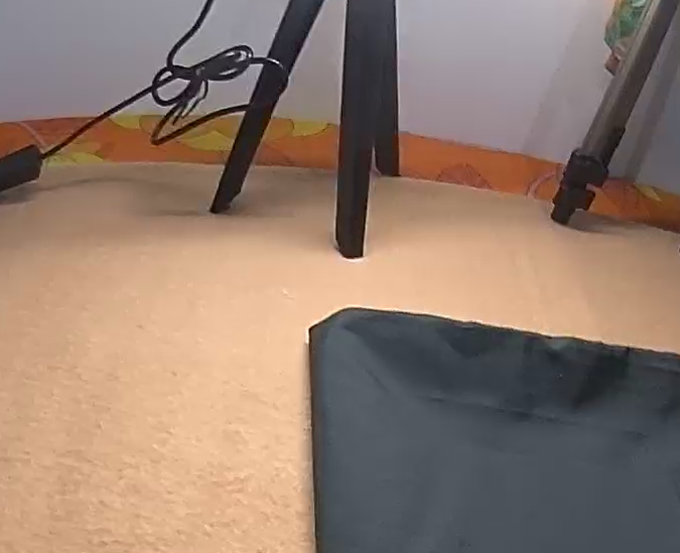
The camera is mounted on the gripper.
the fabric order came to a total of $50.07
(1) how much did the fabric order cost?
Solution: $50.07
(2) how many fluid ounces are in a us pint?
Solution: there are 16 us fluid ounces in a us pint.
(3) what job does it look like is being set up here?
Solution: probably handling or folding fabric
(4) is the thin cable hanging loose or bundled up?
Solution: partly bundled in a loop
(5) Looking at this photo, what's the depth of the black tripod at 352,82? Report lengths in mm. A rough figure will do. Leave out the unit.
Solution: 259
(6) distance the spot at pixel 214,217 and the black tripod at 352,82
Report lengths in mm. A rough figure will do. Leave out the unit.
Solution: 101
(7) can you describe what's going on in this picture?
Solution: a dark piece of fabric lies flat on a beige surface, running out of view at the lower right. behind it are black stand legs, a looped cable and another slanted leg, with an orange patterned strip along a pale wall.
